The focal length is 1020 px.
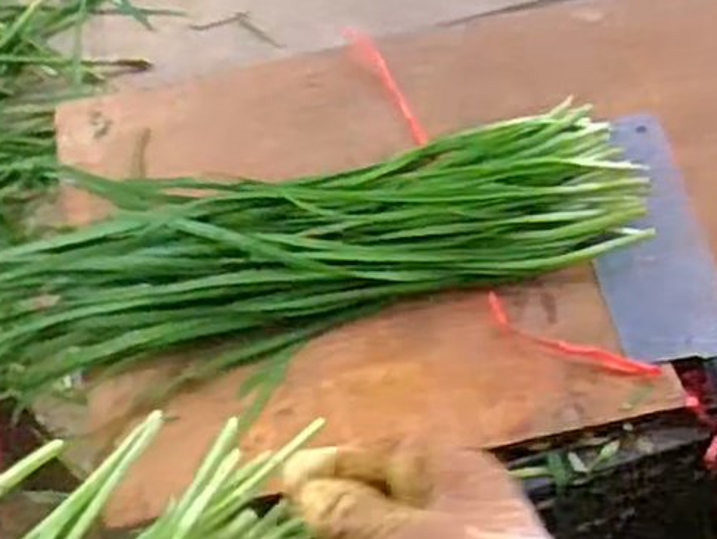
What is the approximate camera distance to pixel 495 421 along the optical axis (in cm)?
56.9

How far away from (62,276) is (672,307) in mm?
367

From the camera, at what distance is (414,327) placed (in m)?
0.606

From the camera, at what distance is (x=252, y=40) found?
111.1cm

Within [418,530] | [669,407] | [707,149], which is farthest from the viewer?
[707,149]

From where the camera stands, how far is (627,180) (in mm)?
614

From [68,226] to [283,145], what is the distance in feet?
0.494

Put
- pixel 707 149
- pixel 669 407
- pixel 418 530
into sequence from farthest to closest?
pixel 707 149 → pixel 669 407 → pixel 418 530

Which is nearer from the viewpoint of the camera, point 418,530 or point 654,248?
point 418,530

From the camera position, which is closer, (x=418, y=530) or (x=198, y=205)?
(x=418, y=530)

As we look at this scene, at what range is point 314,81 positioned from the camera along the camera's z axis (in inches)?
27.89

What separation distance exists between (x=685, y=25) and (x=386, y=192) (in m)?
0.254

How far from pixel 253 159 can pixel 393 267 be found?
5.26 inches

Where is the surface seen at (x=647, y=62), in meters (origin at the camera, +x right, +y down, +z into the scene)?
(0.194, -0.139, 0.704)

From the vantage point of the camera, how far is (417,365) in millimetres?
592

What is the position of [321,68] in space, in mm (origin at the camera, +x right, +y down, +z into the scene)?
(-26, -139, 714)

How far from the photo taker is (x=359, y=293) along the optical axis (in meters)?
0.606

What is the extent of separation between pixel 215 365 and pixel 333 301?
79 mm

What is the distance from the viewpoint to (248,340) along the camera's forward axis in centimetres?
60.1

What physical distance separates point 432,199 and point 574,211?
8.6cm

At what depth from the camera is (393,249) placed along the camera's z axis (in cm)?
60.4

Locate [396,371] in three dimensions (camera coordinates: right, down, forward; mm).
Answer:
(22, 60, 593)
